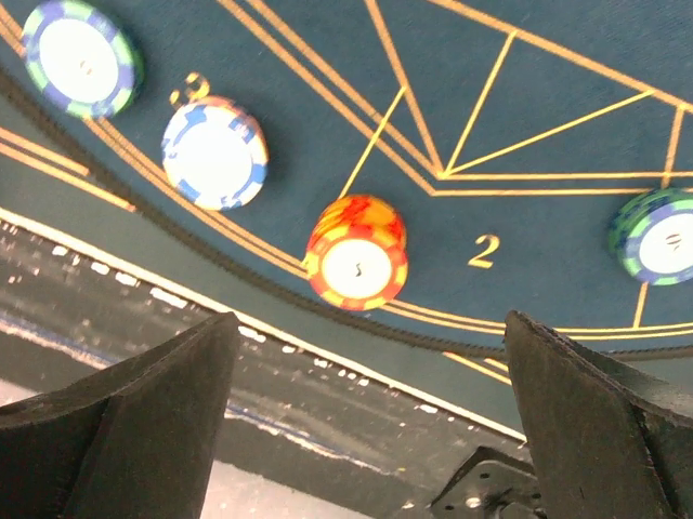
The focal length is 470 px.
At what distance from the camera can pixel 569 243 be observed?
20.7 cm

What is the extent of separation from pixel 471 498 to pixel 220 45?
28.9cm

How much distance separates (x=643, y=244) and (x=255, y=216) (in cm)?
16.7

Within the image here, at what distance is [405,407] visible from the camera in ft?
0.91

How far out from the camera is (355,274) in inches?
7.55

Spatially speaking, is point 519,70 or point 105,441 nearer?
point 105,441

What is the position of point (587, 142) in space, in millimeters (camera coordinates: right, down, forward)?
(97, -47, 183)

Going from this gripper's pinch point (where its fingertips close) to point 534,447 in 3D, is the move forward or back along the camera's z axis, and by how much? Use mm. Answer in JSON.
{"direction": "back", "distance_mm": 29}

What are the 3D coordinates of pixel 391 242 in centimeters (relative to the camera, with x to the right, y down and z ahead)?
(1.8, -0.6, 18.3)

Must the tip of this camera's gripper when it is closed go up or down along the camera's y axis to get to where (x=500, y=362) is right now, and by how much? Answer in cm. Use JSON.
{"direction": "down", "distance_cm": 2.9}

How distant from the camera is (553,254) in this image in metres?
0.21

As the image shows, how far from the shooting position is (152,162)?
0.689 feet

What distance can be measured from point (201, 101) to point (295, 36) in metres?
0.04

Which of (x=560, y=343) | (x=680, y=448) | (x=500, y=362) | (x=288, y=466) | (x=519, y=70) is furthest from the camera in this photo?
(x=288, y=466)

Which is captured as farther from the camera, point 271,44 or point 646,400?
point 271,44

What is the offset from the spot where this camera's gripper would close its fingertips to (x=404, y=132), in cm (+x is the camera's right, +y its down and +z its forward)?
(1.7, -8.0, 4.3)

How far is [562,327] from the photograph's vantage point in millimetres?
231

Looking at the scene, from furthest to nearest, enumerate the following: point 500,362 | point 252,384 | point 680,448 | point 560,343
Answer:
point 252,384 > point 500,362 > point 560,343 > point 680,448

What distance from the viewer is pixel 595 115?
0.583 ft

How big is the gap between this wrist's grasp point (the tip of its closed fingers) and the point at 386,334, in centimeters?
10.0

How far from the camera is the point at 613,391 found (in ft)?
0.27

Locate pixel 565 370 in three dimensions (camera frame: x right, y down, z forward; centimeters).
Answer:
(4.8, 2.4, 9.9)

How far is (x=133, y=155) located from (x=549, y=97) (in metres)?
0.17

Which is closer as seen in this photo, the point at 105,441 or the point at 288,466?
the point at 105,441

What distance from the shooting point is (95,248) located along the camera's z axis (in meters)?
0.24

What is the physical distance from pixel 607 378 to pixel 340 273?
119 millimetres

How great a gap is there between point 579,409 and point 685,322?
0.581 ft
